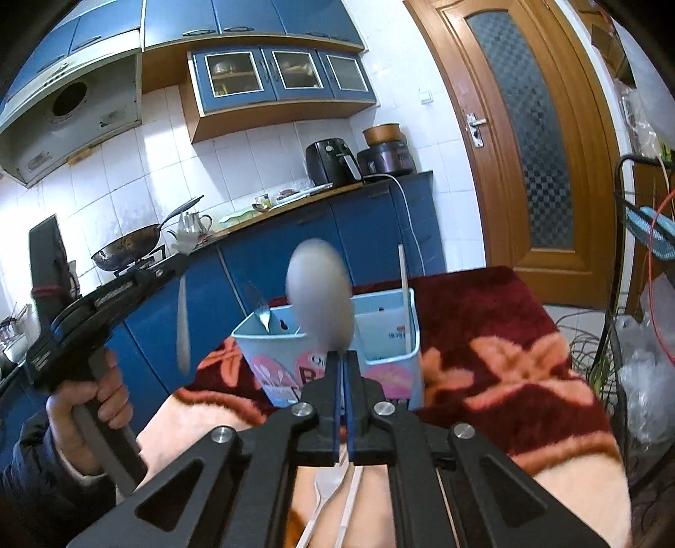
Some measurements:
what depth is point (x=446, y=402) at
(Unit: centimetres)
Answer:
23.7 cm
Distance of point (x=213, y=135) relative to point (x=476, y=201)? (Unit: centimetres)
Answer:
145.0 cm
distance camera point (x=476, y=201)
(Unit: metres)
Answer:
1.222 m
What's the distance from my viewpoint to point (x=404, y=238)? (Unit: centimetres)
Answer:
127.7 cm
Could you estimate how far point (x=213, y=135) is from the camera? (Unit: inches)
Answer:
40.8 in
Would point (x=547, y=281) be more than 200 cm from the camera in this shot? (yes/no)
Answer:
No
